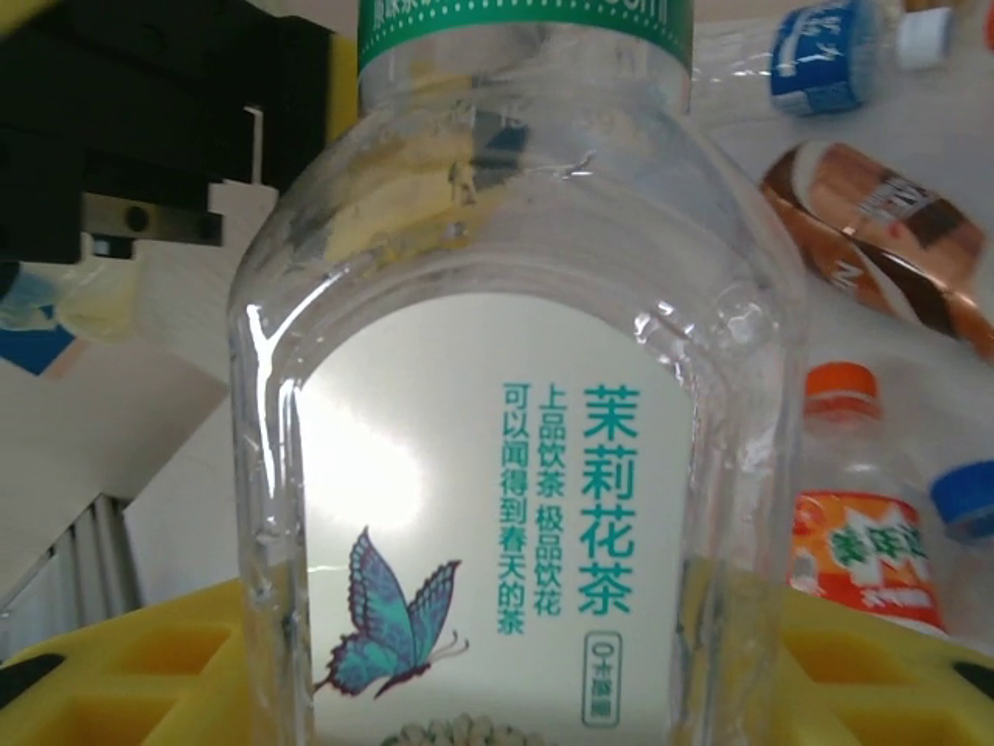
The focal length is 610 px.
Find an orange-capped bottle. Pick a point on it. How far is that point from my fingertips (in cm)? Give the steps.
Where the fingertips would meet: at (502, 591), depth ≈ 9.4 cm
Orange-capped bottle: at (861, 512), depth ≈ 21.0 cm
Ahead = object depth - fingertip depth = 21.0 - 9.4 = 11.6 cm
Right of the fingertips ≈ 12.6 cm
Down from the fingertips ≈ 1.5 cm
Total distance = sqrt(ahead^2 + right^2 + down^2) = sqrt(11.6^2 + 12.6^2 + 1.5^2) = 17.2 cm
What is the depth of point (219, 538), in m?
0.498
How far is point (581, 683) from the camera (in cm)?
5.4
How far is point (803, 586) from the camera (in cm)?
20.6
